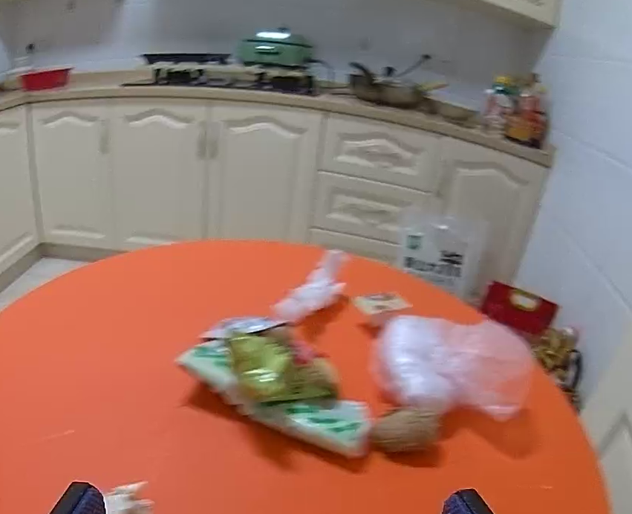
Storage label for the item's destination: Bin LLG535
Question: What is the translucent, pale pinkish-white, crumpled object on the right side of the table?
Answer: It is a thin plastic bag.

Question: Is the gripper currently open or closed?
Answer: It is open.

Question: In this picture, how far from the camera is the twisted white wrapper located at x=314, y=291 in millimetres? Just the number.
Answer: 495

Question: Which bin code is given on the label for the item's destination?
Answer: LLG535

Question: how far away is the surface at x=356, y=59 from the camera in this shot
(in millimetres) Just the number.
Answer: 2083

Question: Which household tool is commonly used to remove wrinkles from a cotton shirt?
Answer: A clothes iron

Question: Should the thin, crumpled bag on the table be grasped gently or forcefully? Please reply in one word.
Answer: Gently

Question: what is distance of the surface at x=494, y=97 to the camera
(in millimetres) Just the number.
Answer: 1657

Question: Is the surface at x=169, y=466 less than 500 millimeters from the camera?
Answer: yes

